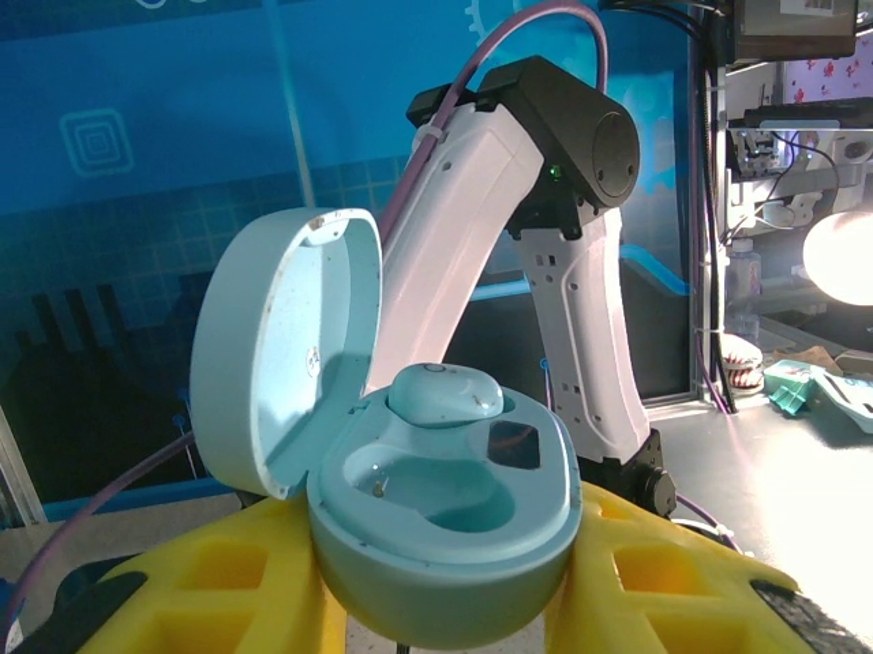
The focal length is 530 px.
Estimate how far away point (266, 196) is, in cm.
68.4
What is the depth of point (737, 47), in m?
0.617
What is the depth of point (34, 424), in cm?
74.8
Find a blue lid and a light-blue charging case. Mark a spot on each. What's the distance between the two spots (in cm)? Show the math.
Blue lid: pixel (262, 292), depth ≈ 7.9 cm
Light-blue charging case: pixel (444, 548), depth ≈ 6.6 cm
Difference across the image ≈ 4.3 cm
Depth difference = 7.9 - 6.6 = 1.3 cm
Straight-line distance = sqrt(difference across the image^2 + depth difference^2) = sqrt(4.3^2 + 1.3^2) = 4.5 cm
